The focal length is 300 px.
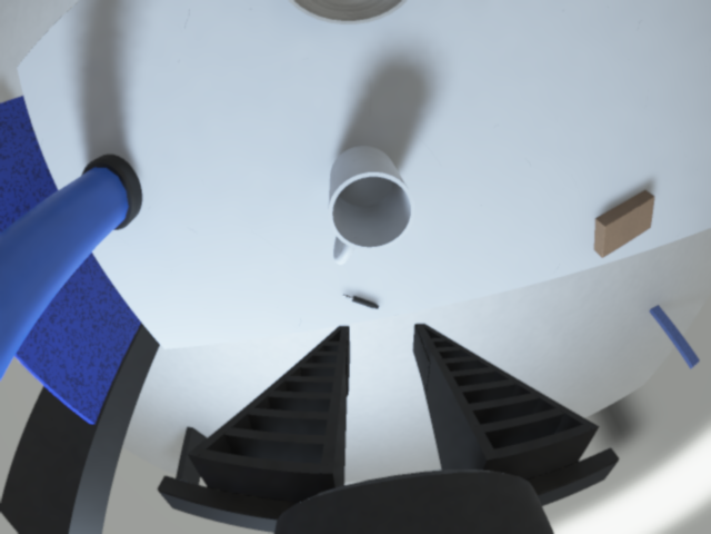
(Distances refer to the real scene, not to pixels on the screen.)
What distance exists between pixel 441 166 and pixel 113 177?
13.45 inches

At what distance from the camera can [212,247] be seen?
1.035ft

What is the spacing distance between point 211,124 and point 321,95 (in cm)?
10.7

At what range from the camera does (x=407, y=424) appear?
2.246m

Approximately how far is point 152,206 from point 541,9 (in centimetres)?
46.6

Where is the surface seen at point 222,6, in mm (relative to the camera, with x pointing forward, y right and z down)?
(167, -115, -227)

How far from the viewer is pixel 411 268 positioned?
352 mm

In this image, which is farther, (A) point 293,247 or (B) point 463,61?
(A) point 293,247

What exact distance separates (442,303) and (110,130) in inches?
18.28

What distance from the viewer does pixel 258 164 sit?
10.38 inches

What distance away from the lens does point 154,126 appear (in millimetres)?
225

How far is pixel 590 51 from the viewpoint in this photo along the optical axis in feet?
0.619

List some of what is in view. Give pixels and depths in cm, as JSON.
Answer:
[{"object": "plug", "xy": [362, 302], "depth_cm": 36.9}, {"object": "box", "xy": [623, 223], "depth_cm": 29.8}, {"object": "mug", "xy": [367, 203], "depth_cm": 29.3}]

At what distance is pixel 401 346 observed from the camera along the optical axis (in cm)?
155.6

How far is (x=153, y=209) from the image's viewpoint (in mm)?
279

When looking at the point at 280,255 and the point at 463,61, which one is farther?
the point at 280,255

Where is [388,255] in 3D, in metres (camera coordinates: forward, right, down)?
(0.338, 0.038, -0.013)

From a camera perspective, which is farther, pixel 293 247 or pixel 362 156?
pixel 293 247
